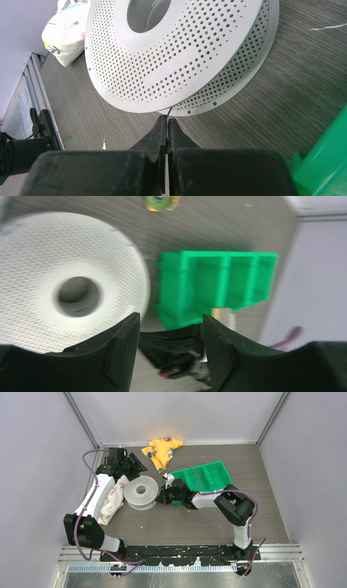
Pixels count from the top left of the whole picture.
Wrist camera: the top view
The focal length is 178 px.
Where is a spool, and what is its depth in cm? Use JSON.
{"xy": [184, 53], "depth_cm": 12.7}
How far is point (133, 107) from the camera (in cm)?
14.8
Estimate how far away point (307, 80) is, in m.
0.138
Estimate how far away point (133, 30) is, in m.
0.162
